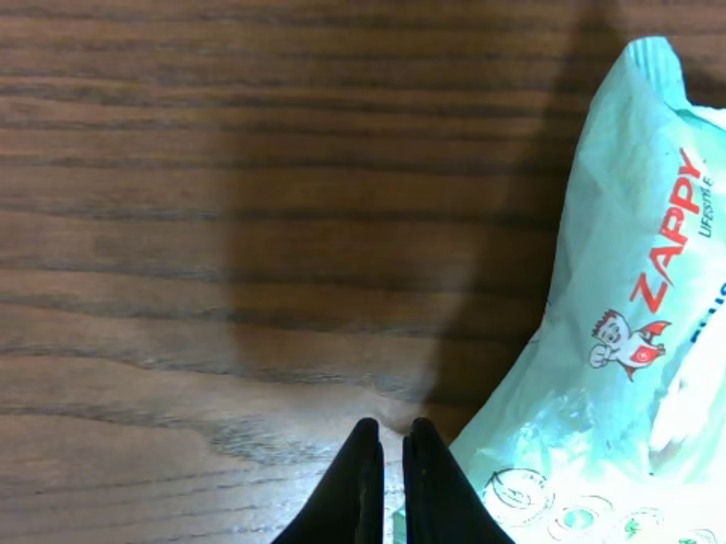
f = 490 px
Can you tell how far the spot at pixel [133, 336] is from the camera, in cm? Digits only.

11.9

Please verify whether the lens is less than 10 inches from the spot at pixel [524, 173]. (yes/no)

Yes

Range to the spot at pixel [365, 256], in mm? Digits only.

120

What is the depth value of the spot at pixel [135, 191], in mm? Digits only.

115

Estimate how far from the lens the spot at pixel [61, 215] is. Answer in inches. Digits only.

4.5

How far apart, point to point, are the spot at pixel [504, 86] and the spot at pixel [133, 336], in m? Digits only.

0.107

